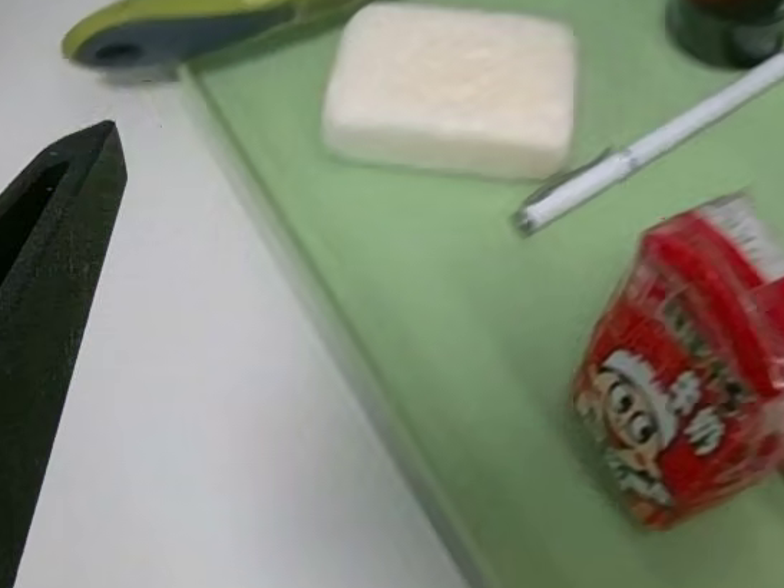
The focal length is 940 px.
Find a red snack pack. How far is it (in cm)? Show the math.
Pixel: (724, 347)
Endpoints: (626, 279), (776, 462)
Span in the image = sqrt((776 - 626)^2 + (462 - 279)^2) = 237 px
Real span: about 5.3 cm
Distance = focal length * real span / span in the image = 940 * 5.3 / 237 = 21.0 cm
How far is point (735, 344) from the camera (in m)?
0.192
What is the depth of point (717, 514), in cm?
26.2
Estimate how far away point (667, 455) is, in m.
0.227
